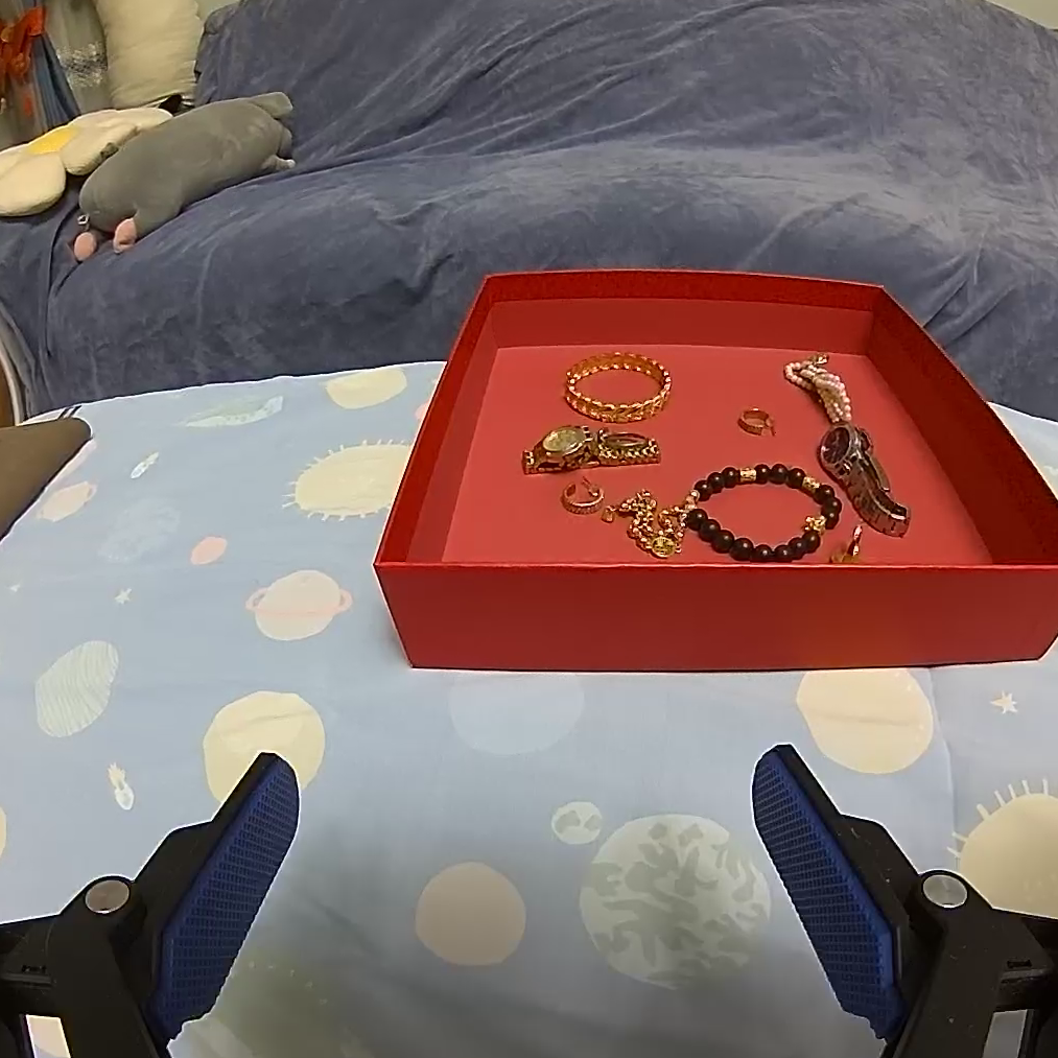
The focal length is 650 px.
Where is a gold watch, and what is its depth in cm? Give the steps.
Location: (587, 448)
Edge pixels: (524, 452), (654, 439)
Span in the image = √((654 − 524)² + (452 − 439)²) = 131 px
Physical span ≈ 6.0 cm
Distance from the camera = focal length × physical span / span in the image = 650 × 6.0 / 131 = 29.8 cm
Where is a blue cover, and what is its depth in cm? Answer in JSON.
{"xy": [629, 148], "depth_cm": 79.1}
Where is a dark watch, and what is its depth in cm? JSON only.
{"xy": [864, 477], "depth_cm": 25.1}
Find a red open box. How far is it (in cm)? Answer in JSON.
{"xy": [733, 618], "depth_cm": 18.5}
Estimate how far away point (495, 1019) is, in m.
0.137
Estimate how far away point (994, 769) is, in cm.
16.6
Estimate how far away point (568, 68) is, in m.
0.820
